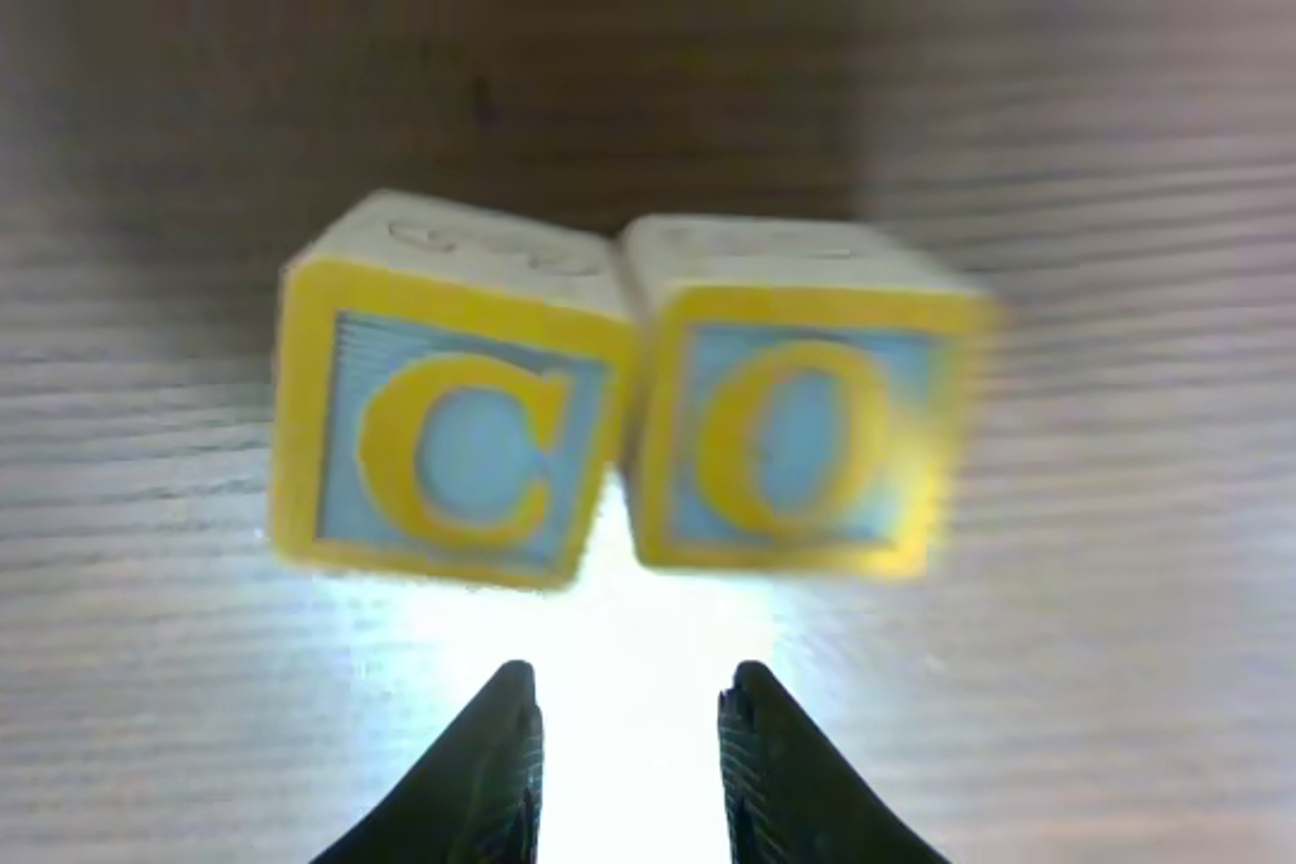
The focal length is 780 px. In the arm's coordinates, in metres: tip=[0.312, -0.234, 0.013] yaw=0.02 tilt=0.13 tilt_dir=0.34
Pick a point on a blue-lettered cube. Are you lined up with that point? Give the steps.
Blue-lettered cube: at (457, 332)
Going straight down, the gripper lands at: (599, 601)
Offset right in the image ≈ -0.015 m
Offset up in the image ≈ 0.050 m
Image right, in the arm's axes = (cos(yaw), sin(yaw)) = (cos(0.02), sin(0.02)) = (1.000, 0.020)
Image up, in the arm's axes = (-sin(yaw), cos(yaw)) = (-0.020, 1.000)
Move = offset right × image right + offset up × image up = -0.015 × (1.000, 0.020) + 0.050 × (-0.020, 1.000) = (-0.016, 0.050) m
Target = tip + move = (0.312, -0.234) + (-0.016, 0.050) = (0.296, -0.184) m
Length of the move = √((-0.016)² + 0.050²) = 0.052 m
Lined up (within 0.02 m)? 0.052 ≥ 0.02, so no
